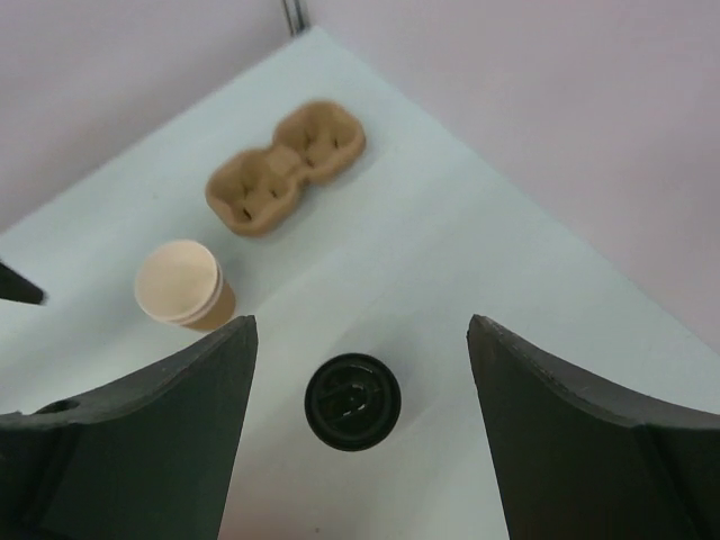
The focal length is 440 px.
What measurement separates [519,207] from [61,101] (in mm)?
640

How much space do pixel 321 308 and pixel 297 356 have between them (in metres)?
0.063

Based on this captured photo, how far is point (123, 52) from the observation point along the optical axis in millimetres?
611

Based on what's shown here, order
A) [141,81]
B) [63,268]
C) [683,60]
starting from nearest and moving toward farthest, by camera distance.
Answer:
[683,60]
[63,268]
[141,81]

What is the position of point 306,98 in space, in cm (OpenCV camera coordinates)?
(-8.8, -26.2, 65.9)

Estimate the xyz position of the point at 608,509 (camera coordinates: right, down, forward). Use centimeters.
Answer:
(3.8, 3.7, 6.8)

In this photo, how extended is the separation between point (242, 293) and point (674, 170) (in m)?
0.473

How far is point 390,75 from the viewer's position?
64.8 cm

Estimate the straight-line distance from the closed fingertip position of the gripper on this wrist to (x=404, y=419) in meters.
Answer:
0.363

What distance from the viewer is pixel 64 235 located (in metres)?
0.604

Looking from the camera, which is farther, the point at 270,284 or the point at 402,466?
the point at 270,284

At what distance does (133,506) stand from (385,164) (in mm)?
571

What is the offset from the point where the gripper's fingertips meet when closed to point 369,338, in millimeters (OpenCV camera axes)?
(6, 59, 368)

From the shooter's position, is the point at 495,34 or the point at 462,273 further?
the point at 462,273

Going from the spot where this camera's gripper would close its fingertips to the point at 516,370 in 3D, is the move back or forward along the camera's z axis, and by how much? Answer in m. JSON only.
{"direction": "back", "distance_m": 0.047}

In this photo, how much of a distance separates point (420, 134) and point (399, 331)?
28.7cm

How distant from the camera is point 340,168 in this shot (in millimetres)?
610

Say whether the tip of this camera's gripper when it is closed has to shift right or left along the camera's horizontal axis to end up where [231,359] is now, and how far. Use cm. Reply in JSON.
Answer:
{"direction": "left", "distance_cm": 3.6}

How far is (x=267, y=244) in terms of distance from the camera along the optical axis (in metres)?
0.574

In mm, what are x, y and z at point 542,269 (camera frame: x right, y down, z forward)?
(216, -4, 532)

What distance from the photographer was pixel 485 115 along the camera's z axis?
539mm

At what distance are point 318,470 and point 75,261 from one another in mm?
426

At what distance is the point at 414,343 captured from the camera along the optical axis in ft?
1.677

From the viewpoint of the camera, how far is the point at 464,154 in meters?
0.603

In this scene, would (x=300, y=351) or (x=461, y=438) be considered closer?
(x=461, y=438)

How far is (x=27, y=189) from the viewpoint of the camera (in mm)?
658

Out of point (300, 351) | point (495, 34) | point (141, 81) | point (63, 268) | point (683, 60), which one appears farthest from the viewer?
point (141, 81)
